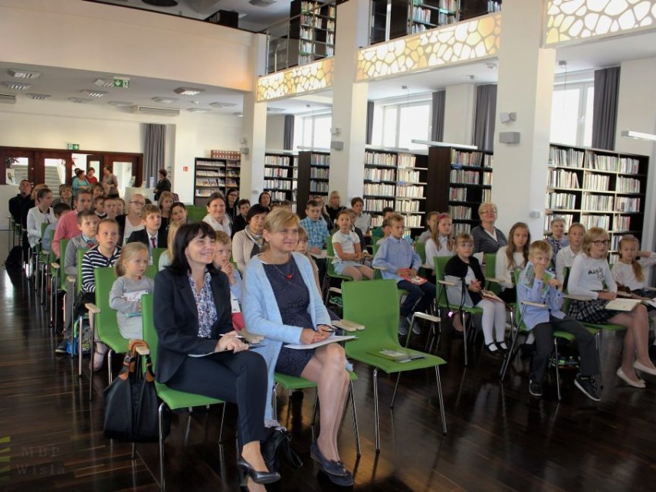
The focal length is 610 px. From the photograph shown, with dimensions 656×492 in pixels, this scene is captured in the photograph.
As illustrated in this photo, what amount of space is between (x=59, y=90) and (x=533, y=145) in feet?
38.6

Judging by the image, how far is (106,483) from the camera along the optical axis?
9.90 feet

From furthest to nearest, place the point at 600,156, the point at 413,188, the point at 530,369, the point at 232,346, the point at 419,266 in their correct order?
the point at 413,188, the point at 600,156, the point at 419,266, the point at 530,369, the point at 232,346

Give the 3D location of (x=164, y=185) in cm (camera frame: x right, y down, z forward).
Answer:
(-412, -153, 1531)

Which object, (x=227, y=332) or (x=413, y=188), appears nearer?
(x=227, y=332)

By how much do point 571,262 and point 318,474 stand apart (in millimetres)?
4104

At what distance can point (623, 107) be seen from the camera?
10.6 m

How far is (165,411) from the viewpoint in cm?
301

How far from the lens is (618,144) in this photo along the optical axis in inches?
423

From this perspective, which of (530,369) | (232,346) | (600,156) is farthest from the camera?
(600,156)

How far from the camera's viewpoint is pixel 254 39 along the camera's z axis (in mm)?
13261

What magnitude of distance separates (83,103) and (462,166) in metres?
12.0

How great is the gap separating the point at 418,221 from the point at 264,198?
129 inches

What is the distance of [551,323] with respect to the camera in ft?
15.9

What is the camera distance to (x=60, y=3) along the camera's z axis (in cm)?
1102

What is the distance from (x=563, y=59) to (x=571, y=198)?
2.79m

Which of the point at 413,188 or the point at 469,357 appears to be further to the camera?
the point at 413,188

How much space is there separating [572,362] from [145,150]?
1660cm

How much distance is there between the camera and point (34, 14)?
1082 cm

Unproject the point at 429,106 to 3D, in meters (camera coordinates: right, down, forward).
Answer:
(2.52, -3.45, 15.14)

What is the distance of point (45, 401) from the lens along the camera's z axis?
160 inches

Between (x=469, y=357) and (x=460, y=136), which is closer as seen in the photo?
(x=469, y=357)

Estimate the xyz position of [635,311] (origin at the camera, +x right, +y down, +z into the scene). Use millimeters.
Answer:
(2592, 552, 5158)
